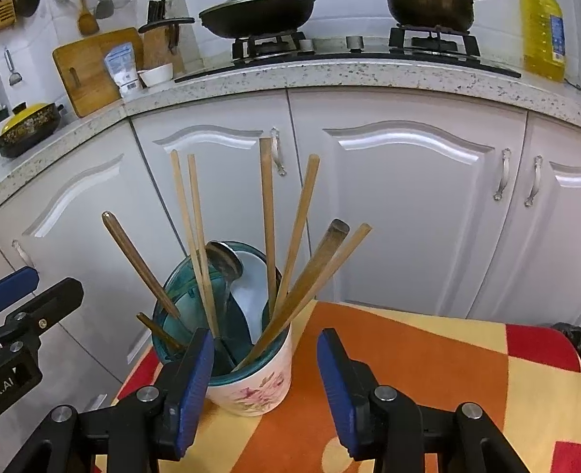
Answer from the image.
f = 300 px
The distance from the camera to the spot at (491, 112) is 38.3 centimetres.
The distance between the lens and the spot at (38, 194) is 46.0 centimetres.
The distance from the camera to the spot at (86, 83) comes out to 71.2 centimetres.
The spot at (307, 137) lies at roughly 55.7 centimetres from the camera.
Of the spot at (124, 206) and the spot at (403, 142), the camera is farther from the spot at (124, 206).
